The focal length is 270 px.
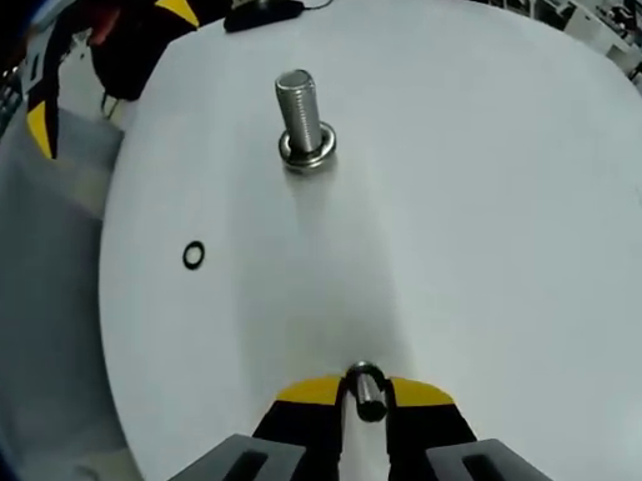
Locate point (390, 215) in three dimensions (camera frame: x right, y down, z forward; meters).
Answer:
(0.041, -0.015, 0.153)

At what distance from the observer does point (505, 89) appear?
186 mm

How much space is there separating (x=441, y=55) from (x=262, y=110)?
0.191m

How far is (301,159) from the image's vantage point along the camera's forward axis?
15.5 cm

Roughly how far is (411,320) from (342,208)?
0.076 m

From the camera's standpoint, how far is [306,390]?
86 mm

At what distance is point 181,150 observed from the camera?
19.5 cm

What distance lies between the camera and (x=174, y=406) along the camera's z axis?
0.425 feet

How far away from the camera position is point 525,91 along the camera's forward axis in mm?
185

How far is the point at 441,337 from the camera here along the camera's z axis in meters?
0.126

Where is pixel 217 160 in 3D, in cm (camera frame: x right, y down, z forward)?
(-7.9, -6.1, 18.4)

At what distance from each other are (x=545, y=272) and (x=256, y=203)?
0.197 meters

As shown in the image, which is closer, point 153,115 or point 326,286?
point 326,286

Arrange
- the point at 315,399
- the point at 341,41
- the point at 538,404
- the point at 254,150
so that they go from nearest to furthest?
the point at 315,399 → the point at 538,404 → the point at 254,150 → the point at 341,41

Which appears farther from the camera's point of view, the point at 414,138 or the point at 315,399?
the point at 414,138

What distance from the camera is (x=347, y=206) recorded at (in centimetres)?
15.8

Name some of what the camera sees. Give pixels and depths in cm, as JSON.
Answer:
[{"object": "seated washer", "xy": [305, 149], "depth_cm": 15.1}]

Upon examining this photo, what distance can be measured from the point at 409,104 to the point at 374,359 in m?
0.185
